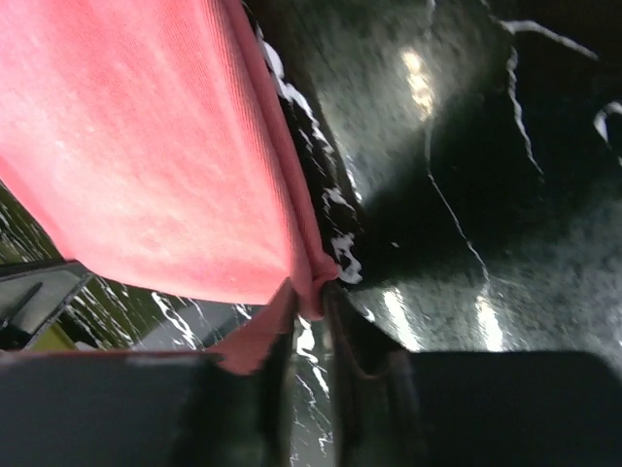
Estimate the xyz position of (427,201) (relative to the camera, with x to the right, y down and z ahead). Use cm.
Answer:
(3.1, -1.0, 10.5)

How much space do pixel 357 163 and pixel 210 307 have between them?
0.15 meters

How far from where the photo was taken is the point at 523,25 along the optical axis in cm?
7.2

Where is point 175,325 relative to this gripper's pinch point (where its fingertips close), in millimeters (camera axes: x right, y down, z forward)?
(-104, 47, 138)

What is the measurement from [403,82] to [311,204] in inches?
1.93

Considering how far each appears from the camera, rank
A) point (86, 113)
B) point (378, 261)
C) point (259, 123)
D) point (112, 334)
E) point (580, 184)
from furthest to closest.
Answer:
point (112, 334) → point (86, 113) → point (378, 261) → point (259, 123) → point (580, 184)

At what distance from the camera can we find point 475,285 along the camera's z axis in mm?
112

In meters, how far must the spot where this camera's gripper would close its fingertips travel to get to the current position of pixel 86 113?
0.12

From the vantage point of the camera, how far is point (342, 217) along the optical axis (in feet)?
0.41

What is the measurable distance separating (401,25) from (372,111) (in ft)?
0.07

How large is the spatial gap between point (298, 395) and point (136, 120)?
0.18 meters

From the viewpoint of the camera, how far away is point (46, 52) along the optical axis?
0.15m

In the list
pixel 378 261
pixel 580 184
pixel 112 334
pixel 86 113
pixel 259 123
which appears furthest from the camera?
pixel 112 334

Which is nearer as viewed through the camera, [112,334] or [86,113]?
[86,113]

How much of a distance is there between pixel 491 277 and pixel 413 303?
0.100 feet

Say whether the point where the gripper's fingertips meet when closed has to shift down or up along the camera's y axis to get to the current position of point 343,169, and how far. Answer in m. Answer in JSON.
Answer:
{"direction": "up", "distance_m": 0.040}

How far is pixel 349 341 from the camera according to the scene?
3.39 inches

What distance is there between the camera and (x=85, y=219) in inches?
8.78

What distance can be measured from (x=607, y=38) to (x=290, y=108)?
7.5cm

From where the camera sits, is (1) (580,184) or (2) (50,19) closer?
(1) (580,184)

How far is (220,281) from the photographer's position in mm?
181

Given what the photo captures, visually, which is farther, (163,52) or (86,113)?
(86,113)

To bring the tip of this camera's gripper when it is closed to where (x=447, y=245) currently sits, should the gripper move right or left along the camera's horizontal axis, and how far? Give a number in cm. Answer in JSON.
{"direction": "right", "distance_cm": 4.0}

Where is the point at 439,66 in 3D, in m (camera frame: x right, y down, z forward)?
(0.028, -0.038, 0.084)

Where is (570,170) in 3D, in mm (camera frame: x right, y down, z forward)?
(55, -14, 81)

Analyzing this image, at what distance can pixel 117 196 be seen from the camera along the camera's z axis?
185 mm

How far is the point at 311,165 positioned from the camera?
121mm
